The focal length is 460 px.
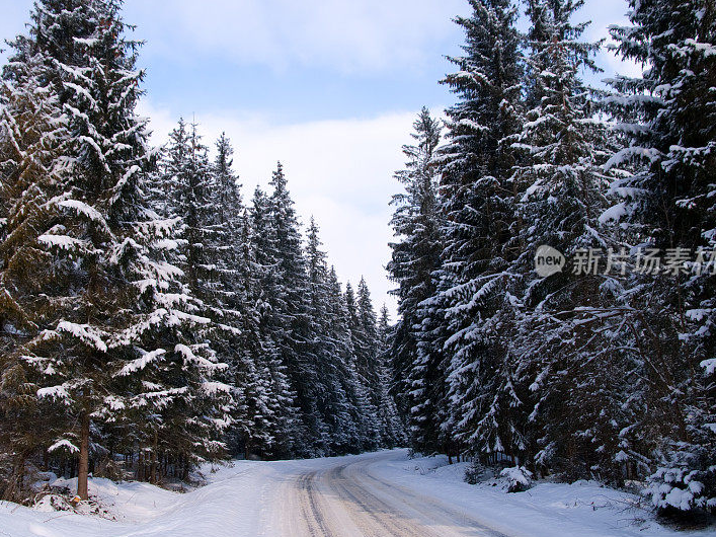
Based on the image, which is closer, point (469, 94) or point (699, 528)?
point (699, 528)

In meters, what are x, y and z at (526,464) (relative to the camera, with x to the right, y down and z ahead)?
(5.91, 6.88, 16.50)

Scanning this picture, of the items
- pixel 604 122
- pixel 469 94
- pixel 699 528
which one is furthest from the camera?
pixel 469 94

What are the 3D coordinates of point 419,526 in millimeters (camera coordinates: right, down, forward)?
(1325, 5524, 10079)

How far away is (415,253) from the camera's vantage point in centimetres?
2728

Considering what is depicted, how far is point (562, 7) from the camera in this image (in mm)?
17138

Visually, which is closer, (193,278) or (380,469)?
(193,278)

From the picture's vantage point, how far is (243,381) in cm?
2868

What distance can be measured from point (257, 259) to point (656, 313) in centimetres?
2960

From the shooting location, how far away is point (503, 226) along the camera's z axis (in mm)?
18205

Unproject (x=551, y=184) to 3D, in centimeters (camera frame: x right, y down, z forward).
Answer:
(574, -248, 1379)

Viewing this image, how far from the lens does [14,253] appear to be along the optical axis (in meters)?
11.9

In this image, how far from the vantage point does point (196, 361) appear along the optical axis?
16299mm

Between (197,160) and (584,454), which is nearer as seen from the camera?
(584,454)

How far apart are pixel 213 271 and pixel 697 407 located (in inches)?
682

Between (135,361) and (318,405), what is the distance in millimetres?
32972

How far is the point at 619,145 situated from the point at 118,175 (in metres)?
18.6

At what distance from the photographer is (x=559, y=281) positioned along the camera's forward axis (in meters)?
14.4

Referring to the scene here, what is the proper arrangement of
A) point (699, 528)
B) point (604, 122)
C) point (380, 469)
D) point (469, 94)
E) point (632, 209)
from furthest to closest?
point (380, 469) → point (469, 94) → point (604, 122) → point (632, 209) → point (699, 528)

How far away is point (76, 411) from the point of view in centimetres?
1239

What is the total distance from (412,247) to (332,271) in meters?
34.3

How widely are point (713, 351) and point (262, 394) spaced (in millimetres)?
26328

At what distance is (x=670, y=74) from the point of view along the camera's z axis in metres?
9.35
